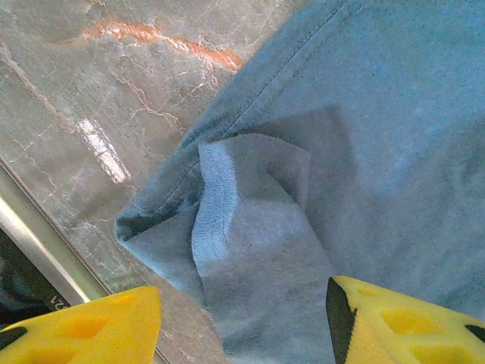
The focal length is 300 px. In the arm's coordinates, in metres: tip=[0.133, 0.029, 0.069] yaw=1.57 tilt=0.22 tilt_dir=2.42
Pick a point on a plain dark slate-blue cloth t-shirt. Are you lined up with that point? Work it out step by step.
Plain dark slate-blue cloth t-shirt: at (379, 114)
Going straight down, the gripper lands at: (229, 235)
Offset right in the picture ≈ 0.079 m
Offset up in the picture ≈ 0.049 m
Picture right, in the arm's axes = (cos(yaw), sin(yaw)) = (cos(1.57), sin(1.57)) = (0.001, 1.000)
Picture up, in the arm's axes = (-sin(yaw), cos(yaw)) = (-1.000, 0.001)
Move = offset right * picture right + offset up * picture up = 0.079 * (0.001, 1.000) + 0.049 * (-1.000, 0.001) = (-0.049, 0.079) m
Target = tip + move = (0.133, 0.029) + (-0.049, 0.079) = (0.084, 0.108) m
Length of the move = sqrt((-0.049)^2 + 0.079^2) = 0.093 m
Lined up (within 0.02 m)? 0.093 >= 0.02, so no
